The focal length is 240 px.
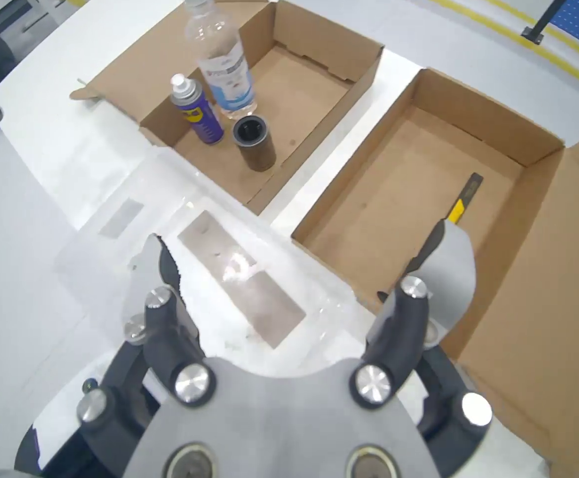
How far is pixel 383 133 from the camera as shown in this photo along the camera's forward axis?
13.55 inches

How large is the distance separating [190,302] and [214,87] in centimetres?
31.0

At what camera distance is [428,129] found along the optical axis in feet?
1.178

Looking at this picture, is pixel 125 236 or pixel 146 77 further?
pixel 146 77

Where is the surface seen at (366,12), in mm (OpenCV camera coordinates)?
(548, -1597, 1509)

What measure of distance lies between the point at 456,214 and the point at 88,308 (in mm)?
467

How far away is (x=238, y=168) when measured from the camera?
14.67 inches

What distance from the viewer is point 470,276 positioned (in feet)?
0.267

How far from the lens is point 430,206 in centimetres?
33.4

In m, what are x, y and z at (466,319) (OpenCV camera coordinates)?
(0.194, 0.089, 0.260)

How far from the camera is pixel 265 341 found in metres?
0.316

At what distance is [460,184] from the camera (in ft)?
1.105

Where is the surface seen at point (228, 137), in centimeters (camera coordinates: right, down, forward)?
(-10.1, -16.9, 38.6)

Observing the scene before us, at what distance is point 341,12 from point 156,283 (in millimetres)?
2219

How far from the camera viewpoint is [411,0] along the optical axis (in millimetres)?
1492

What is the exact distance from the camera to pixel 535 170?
30.7 centimetres

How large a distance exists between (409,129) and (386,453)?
0.417 metres

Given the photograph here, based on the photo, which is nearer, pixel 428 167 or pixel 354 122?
pixel 428 167

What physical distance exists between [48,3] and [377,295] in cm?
368.5

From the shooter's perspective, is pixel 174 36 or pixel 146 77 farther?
pixel 174 36

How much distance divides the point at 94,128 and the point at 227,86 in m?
0.303

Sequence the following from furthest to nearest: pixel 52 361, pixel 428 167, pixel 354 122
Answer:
pixel 52 361 → pixel 354 122 → pixel 428 167

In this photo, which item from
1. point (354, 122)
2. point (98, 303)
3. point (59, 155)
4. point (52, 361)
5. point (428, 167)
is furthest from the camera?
point (52, 361)
